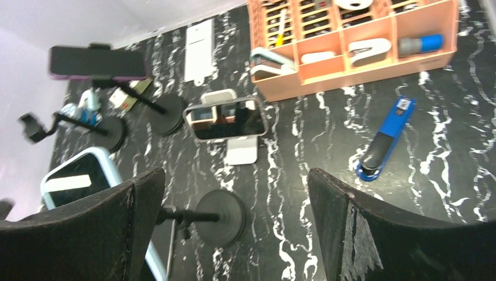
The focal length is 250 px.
State the lateral offset of the phone seen at (78, 62) with respect to the gripper tips. left: 27.2 centimetres
fingertips to the phone seen at (78, 62), forward component along the approach axis only? approx. 29.1 centimetres
The distance from the gripper fingertips to the white stand seen at (241, 151) is what? approx. 37.7 centimetres
